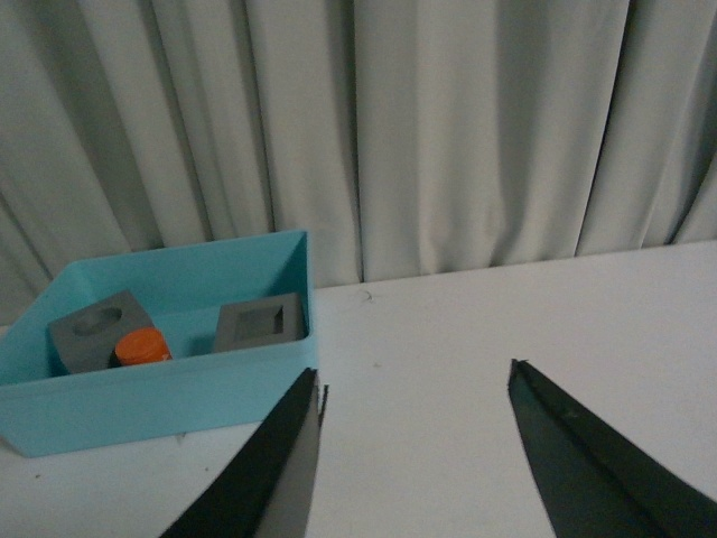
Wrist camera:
**Question:** The blue box near (71, 415), relative to the gripper: left side or right side?
**Answer:** left

**Question:** depth of the blue box near (71, 415)
(Unit: centimeters) Round it. Digits only.
**Answer:** 43

